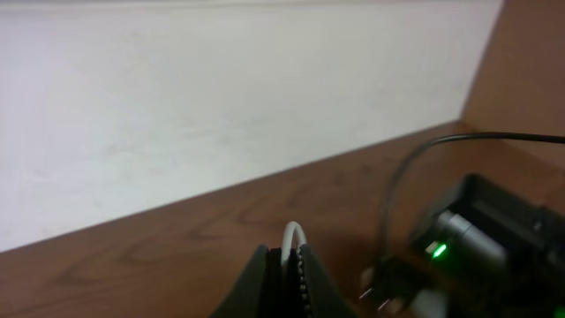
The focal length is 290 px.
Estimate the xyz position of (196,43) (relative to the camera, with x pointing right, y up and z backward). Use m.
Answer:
(-0.139, 0.182, -0.449)

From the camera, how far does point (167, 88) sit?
462 mm

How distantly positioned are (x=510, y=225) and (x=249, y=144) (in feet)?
1.583

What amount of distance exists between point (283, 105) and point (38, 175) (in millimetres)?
428

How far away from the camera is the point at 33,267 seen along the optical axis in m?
0.447

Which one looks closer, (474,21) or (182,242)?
(182,242)

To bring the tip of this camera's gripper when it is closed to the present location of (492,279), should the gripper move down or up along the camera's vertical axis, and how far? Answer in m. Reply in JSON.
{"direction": "down", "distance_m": 0.038}

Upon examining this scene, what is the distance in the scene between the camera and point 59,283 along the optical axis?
42.5 cm

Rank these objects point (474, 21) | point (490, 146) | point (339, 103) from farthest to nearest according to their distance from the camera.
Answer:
point (490, 146) > point (474, 21) > point (339, 103)

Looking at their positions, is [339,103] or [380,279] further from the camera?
[339,103]

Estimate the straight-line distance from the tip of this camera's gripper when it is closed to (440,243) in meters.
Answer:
0.133

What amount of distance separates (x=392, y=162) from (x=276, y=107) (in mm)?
343

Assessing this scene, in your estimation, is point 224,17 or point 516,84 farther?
point 516,84

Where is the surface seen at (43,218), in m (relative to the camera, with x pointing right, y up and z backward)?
(-0.403, -0.099, -0.473)

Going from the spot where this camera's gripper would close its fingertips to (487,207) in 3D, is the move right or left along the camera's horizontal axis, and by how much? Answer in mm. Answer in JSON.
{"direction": "right", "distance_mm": 123}

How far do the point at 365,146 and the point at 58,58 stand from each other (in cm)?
66.5

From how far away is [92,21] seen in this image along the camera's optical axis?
1.224 ft

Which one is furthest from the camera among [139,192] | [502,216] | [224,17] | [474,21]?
[474,21]

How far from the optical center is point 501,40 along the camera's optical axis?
77.2cm

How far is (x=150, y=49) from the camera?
0.422 meters

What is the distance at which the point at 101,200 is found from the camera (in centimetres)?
50.4

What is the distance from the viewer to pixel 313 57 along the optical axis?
1.848 feet

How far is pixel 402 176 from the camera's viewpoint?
67.9 centimetres

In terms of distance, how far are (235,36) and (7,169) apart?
39.3cm

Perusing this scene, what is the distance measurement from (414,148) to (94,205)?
755 mm

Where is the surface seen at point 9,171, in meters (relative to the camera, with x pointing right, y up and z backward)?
(-0.405, -0.018, -0.417)

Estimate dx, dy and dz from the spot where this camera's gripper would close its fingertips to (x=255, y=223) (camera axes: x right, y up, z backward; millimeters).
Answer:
(-54, -88, -446)
